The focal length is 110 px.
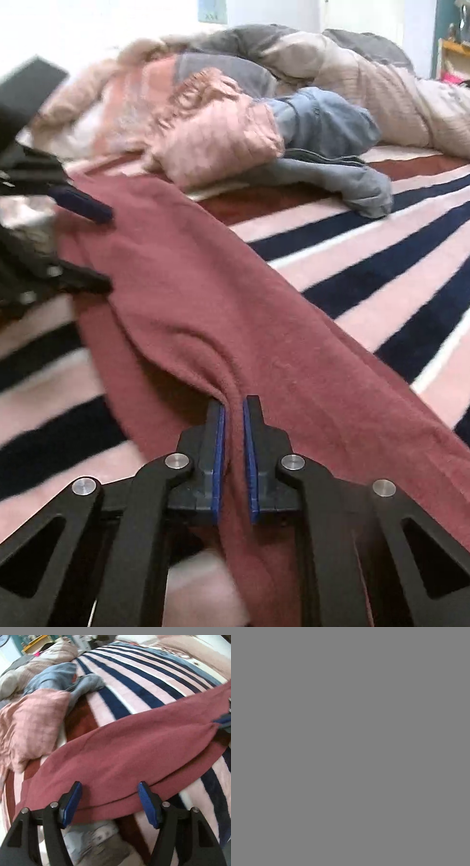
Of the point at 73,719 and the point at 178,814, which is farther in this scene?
the point at 73,719

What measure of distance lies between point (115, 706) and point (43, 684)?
7.14 inches

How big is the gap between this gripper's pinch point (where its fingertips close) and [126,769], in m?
0.026

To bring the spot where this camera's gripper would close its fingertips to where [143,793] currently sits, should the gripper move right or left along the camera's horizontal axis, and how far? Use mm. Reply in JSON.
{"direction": "right", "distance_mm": 35}

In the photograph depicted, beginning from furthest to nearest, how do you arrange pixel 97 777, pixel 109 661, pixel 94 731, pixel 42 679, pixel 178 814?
pixel 109 661, pixel 42 679, pixel 94 731, pixel 97 777, pixel 178 814

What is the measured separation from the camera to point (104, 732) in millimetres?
151

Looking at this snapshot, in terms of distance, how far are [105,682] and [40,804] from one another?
1.128ft

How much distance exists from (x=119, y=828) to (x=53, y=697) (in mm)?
245

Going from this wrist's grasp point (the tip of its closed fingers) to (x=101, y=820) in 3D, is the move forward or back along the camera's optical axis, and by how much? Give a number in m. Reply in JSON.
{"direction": "back", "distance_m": 0.031}

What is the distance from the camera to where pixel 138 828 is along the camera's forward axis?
0.356 feet

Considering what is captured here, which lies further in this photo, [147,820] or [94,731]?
[94,731]

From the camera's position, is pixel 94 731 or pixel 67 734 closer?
pixel 94 731

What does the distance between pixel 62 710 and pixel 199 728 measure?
24.4cm

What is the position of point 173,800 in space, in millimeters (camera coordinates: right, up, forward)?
(75, -63, 115)

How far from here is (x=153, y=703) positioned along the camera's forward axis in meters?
0.199

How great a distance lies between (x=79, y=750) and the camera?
153 mm

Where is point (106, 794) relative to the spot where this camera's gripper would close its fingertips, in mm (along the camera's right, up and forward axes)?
(-4, -11, -9)

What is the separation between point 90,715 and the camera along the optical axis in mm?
225

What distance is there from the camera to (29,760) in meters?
0.210

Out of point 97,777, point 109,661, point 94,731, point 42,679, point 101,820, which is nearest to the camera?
point 101,820

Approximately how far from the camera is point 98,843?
0.074m

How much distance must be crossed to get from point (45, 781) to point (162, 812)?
0.166 metres

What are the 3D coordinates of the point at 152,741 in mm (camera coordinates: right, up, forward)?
(49, 12, 139)

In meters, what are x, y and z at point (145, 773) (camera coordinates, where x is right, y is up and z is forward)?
(0.036, -0.028, 0.126)

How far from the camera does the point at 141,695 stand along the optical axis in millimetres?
219

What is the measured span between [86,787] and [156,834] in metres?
0.110

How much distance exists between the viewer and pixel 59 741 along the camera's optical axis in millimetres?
210
